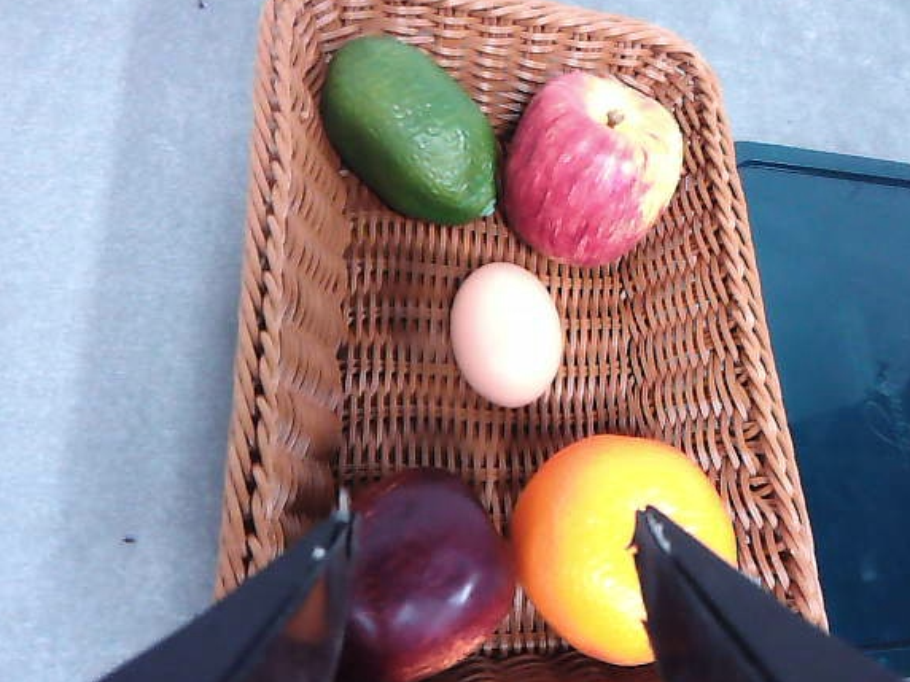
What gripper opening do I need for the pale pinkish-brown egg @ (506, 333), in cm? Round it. 4 centimetres
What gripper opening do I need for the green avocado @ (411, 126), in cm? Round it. 6 centimetres
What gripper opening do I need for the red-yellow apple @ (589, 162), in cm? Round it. 7 centimetres
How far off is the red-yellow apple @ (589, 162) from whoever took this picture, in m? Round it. 0.27 metres
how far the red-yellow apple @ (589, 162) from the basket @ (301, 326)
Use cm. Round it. 12 centimetres
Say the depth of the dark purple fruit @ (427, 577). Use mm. 214 millimetres
